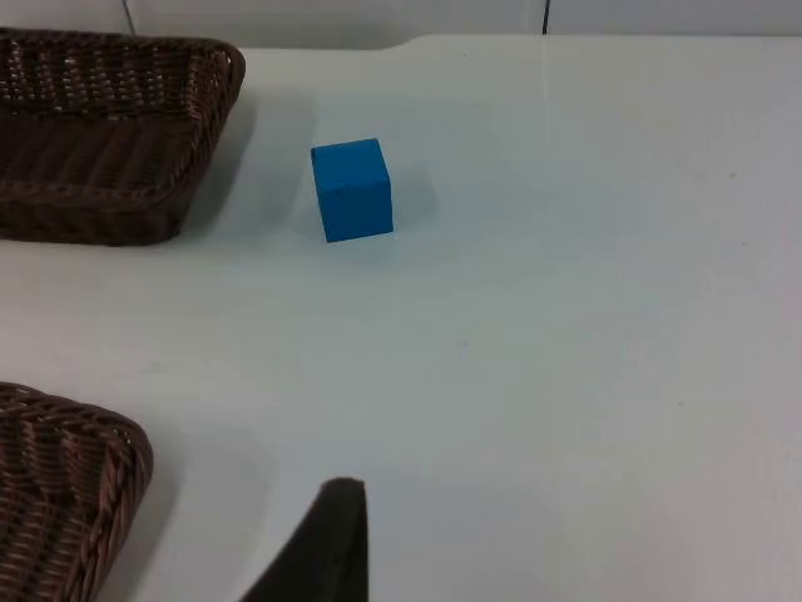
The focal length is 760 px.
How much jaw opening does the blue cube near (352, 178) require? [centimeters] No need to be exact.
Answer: It's about 5 cm across.
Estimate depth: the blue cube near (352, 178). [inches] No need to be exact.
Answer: It's roughly 20 in from the lens.
